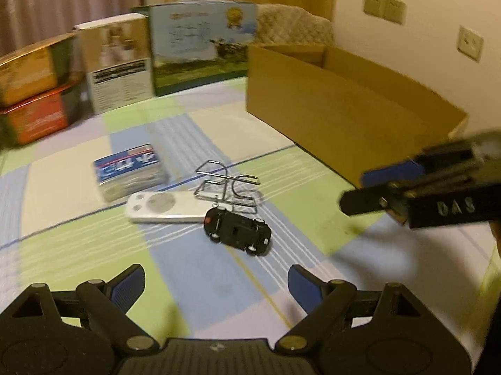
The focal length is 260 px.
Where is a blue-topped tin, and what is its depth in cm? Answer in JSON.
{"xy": [130, 171], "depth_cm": 28.2}
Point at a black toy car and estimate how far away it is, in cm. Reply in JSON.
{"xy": [238, 231], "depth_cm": 23.9}
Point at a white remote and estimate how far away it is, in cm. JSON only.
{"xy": [166, 206], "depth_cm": 27.1}
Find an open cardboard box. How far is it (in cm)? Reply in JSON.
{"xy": [339, 98], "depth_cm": 27.2}
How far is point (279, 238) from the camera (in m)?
0.255
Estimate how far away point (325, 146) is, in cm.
33.0
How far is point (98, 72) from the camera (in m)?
0.405
